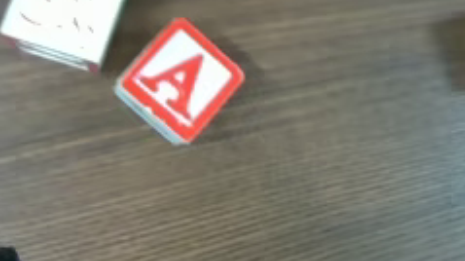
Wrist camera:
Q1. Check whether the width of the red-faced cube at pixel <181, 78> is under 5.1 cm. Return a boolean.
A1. true

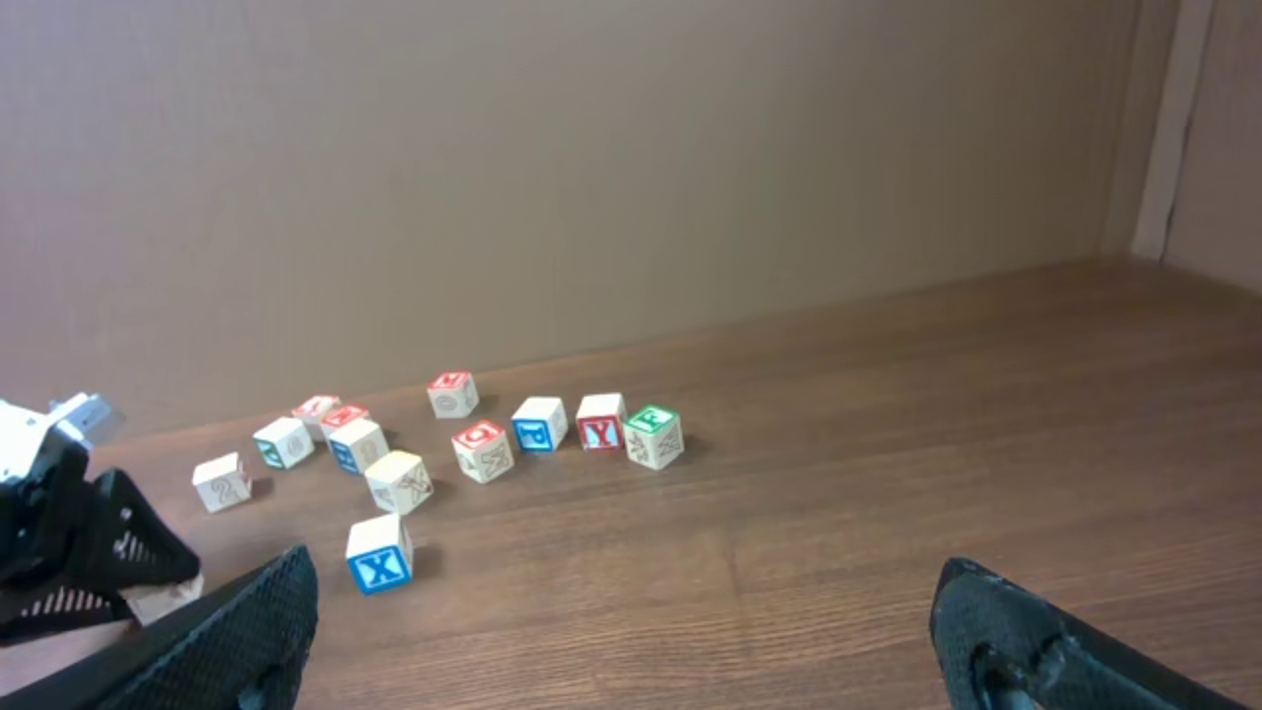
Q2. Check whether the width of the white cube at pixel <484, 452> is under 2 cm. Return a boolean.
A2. false

